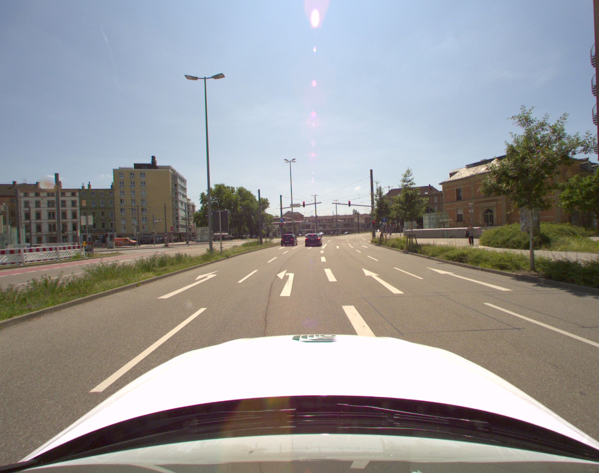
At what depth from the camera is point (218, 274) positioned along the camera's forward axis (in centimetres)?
1063

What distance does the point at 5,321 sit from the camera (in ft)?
15.9

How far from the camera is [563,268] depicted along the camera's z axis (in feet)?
24.1

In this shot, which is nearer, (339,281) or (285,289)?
(285,289)

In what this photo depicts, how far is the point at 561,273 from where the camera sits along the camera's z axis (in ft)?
23.7

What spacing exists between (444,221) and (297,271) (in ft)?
148

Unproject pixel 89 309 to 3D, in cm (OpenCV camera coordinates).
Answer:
(-446, 153, 592)

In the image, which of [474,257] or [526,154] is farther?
[474,257]

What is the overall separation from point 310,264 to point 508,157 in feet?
28.9

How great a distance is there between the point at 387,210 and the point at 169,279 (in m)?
26.5

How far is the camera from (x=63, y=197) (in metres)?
80.3

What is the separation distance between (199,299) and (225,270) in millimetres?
5203

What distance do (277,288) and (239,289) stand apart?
3.53 feet

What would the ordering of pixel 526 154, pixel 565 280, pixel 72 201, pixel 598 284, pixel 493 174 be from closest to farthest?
pixel 598 284
pixel 565 280
pixel 526 154
pixel 493 174
pixel 72 201

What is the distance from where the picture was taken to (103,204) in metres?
82.0

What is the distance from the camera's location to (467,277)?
8.64 m

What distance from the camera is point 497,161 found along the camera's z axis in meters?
9.25

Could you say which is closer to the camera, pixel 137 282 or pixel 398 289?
pixel 398 289

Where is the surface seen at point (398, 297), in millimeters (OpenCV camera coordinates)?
(2357, 1419, 6256)

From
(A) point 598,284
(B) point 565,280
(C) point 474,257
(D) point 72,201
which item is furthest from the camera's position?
(D) point 72,201

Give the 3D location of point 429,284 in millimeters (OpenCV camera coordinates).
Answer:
(3852, 1397, 7758)

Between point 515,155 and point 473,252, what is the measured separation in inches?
169

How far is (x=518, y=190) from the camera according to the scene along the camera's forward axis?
8560 mm
